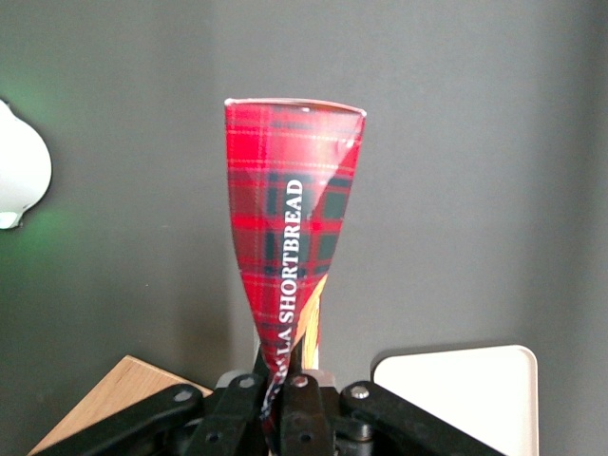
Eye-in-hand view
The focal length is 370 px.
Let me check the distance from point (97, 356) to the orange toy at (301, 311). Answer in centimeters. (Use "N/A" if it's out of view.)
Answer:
N/A
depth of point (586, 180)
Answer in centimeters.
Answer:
56.8 cm
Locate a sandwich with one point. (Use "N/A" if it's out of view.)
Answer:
N/A
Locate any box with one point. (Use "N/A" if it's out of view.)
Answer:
(290, 247)
